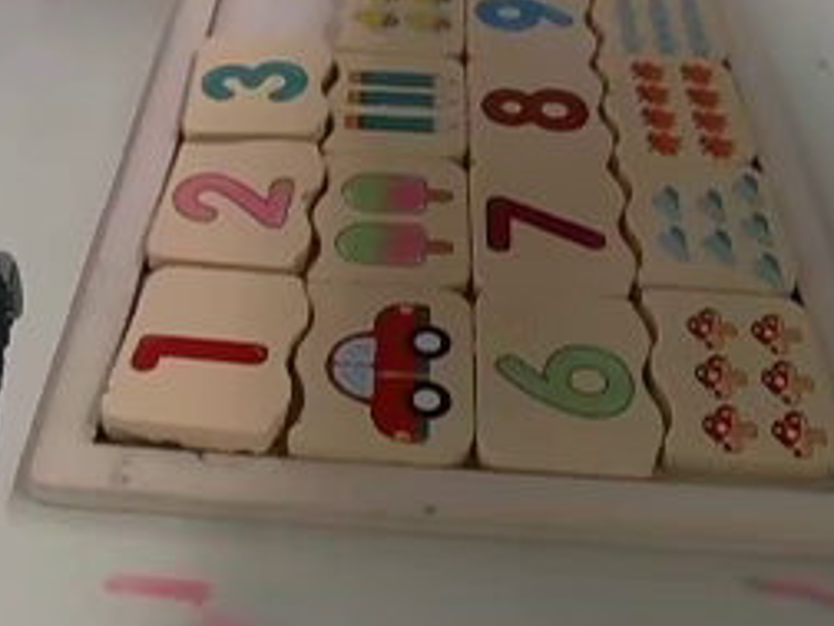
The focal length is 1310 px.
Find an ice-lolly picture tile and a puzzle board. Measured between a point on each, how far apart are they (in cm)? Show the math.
Ice-lolly picture tile: pixel (236, 207), depth ≈ 23.9 cm
Puzzle board: pixel (455, 253), depth ≈ 22.9 cm
Gap across the image ≈ 4.0 cm
Depth gap = 23.9 − 22.9 = 1.0 cm
Distance = √(gap across the image² + depth gap²) = √(4.0² + 1.0²) = 4.1 cm
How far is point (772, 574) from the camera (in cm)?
18.4
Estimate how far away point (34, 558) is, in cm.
18.3
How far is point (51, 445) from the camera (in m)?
0.20
